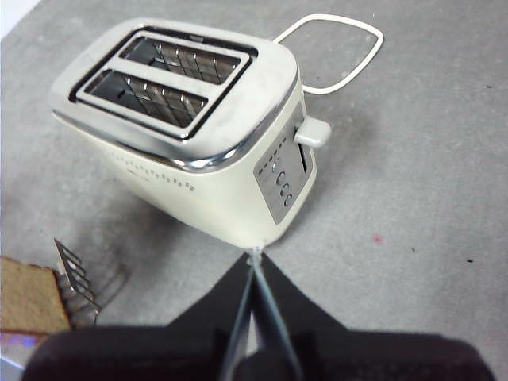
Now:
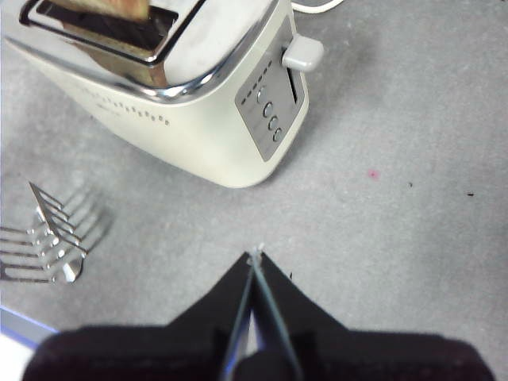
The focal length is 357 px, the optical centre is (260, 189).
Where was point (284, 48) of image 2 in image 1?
[296, 127]
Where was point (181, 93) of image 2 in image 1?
[207, 164]
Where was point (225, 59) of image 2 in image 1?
[247, 137]
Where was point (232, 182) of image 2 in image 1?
[245, 243]
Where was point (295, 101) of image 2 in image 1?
[305, 171]
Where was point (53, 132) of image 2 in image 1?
[78, 192]
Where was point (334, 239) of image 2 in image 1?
[342, 301]
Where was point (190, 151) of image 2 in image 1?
[209, 213]
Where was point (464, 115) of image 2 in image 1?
[460, 187]
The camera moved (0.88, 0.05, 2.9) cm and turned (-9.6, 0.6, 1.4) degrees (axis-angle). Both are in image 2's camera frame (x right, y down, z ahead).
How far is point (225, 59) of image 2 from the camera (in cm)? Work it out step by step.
Match in image 1: (247, 137)
Lens distortion: small
Corrected for the turn = (247, 137) rotated by (9.6, -0.6, -1.4) degrees = (241, 74)
Disparity in x = 241 - 225 = 16 px
Pixels from centre = 241 - 260 = -19 px
Depth = (focal length · move right - pixels from centre · move ahead) / disparity = (357 · 0.88 - (-19) · 2.9) / 16 = (314.16 - (-55.1)) / 16 = 369.26 / 16 = 23.1 cm
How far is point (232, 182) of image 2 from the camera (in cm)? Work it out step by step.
Match in image 1: (245, 243)
Lens distortion: small
Corrected for the turn = (245, 243) rotated by (9.6, -0.6, -1.4) degrees = (242, 183)
Disparity in x = 242 - 232 = 10 px
Pixels from centre = 242 - 260 = -18 px
Depth = (focal length · move right - pixels from centre · move ahead) / disparity = (357 · 0.88 - (-18) · 2.9) / 10 = (314.16 - (-52.2)) / 10 = 366.36 / 10 = 36.6 cm
